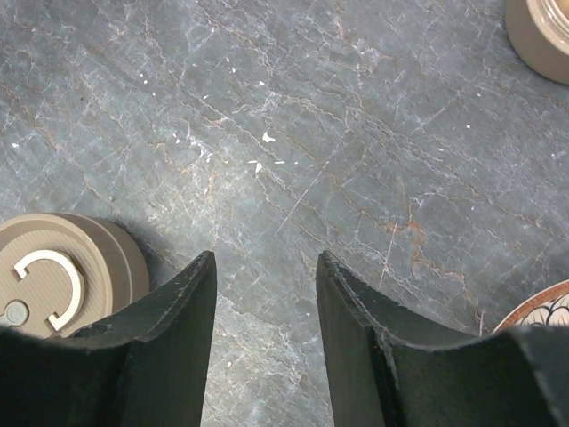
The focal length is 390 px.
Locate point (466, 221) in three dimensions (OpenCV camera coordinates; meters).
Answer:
(0.137, 0.006, 0.295)

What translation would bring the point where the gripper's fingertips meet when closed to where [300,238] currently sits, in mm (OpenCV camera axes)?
(20, 3, 155)

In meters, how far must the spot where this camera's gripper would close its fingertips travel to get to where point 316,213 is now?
0.160

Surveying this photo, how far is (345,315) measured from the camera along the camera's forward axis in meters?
0.088

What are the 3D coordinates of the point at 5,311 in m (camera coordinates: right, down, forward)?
(-0.192, 0.068, 0.255)

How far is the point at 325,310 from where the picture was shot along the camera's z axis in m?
0.117

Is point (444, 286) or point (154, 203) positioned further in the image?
point (154, 203)

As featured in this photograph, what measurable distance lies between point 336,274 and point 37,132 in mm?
332

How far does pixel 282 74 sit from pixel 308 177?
0.289 feet

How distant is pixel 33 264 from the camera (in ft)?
0.845

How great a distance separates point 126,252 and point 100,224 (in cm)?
2.8

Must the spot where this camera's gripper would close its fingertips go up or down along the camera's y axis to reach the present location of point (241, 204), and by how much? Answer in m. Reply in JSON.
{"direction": "up", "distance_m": 0.025}

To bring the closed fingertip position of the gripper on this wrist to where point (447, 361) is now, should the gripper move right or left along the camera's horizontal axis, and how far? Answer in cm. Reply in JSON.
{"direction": "right", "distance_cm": 2.6}

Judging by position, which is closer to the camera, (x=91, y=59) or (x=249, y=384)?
(x=249, y=384)

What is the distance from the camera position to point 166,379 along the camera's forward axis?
0.071m

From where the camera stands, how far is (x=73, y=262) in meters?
0.255

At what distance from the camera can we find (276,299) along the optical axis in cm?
30.3

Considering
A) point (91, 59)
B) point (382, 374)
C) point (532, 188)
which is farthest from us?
point (91, 59)

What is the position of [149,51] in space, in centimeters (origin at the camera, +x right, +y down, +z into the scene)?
(-11.7, -14.0, 32.7)

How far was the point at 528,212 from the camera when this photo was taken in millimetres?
291

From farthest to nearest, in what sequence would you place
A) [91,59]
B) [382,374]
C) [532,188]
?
[91,59], [532,188], [382,374]

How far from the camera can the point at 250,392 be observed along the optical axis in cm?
29.9

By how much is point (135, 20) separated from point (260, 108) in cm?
14.0

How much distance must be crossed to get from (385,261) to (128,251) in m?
0.194

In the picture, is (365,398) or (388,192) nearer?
(365,398)

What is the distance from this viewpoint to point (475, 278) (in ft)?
0.955

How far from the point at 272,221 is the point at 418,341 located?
0.798 feet
